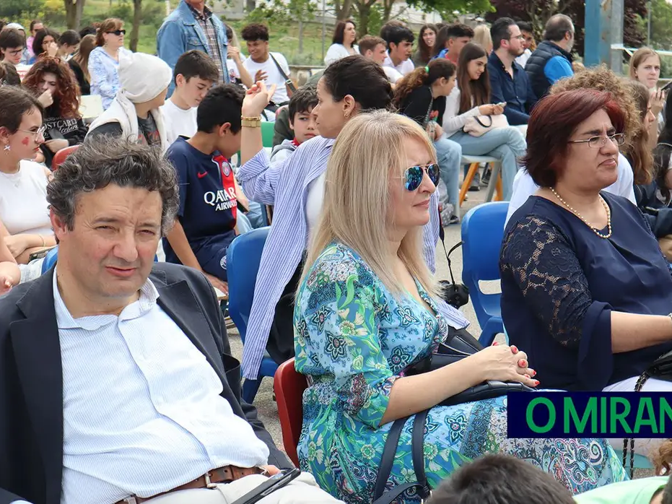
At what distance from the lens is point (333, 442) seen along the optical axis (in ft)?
8.47

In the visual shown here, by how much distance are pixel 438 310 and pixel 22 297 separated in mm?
1220

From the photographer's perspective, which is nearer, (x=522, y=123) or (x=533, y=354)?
(x=533, y=354)

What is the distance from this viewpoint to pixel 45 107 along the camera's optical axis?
7585 millimetres

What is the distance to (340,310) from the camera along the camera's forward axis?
2542mm

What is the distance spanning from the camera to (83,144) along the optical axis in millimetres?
2487

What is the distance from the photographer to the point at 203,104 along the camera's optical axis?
502 centimetres

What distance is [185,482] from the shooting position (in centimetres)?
218

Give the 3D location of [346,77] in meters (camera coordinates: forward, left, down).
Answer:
(4.20, -0.05, -0.76)

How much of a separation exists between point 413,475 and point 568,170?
1.30 metres

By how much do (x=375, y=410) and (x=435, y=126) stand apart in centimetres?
663

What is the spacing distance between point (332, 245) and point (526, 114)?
312 inches

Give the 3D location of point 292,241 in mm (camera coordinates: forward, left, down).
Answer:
(3824, 171, -41)

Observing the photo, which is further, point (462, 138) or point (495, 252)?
point (462, 138)

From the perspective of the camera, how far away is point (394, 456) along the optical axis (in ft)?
8.16

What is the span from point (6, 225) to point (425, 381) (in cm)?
302

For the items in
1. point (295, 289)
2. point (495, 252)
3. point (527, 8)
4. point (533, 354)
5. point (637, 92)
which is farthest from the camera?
point (527, 8)

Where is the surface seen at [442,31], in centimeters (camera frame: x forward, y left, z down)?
(1207, -133, -274)

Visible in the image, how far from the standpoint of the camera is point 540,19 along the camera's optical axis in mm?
24300

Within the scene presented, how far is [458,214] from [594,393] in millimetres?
8600

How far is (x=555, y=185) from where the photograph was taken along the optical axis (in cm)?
332

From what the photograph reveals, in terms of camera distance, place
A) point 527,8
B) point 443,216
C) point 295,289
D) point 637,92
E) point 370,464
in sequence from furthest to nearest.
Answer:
point 527,8, point 443,216, point 637,92, point 295,289, point 370,464

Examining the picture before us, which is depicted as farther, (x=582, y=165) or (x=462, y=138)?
(x=462, y=138)
